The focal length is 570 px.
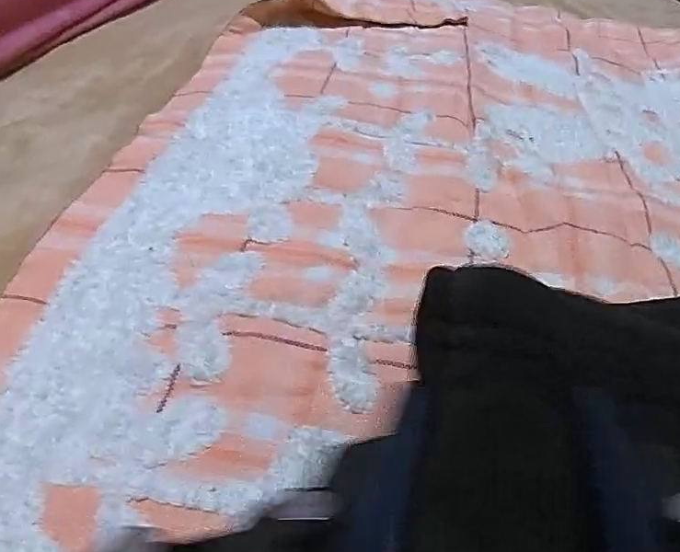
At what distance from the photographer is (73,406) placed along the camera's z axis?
5.86 inches

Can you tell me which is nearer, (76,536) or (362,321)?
(76,536)

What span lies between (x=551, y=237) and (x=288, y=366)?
0.370ft

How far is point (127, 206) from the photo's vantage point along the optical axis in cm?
20.8

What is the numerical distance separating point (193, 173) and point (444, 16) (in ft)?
0.784

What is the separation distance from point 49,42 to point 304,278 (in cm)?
30.8

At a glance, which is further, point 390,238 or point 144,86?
point 144,86

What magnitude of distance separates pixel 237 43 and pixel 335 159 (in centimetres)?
14.0

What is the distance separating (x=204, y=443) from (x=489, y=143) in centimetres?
18.5

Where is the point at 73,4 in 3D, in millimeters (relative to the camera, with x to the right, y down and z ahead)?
(-212, -191, 354)

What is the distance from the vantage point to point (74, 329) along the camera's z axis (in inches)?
6.57

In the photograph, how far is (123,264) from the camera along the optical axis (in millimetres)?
187

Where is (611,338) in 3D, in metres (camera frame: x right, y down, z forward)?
(0.066, 0.016, 0.128)

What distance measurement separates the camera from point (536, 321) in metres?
0.132

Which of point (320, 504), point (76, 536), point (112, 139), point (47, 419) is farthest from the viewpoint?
point (112, 139)

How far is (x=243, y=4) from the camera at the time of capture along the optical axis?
396 mm

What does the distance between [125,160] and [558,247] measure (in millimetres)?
183

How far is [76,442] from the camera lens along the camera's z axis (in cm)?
14.1

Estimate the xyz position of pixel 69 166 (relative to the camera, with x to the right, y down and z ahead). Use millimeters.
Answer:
(-125, -46, 232)

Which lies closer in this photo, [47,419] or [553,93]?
[47,419]

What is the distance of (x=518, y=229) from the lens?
0.681 feet

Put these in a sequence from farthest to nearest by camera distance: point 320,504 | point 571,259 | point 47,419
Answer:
point 571,259 → point 47,419 → point 320,504

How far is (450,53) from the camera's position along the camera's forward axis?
0.322 meters
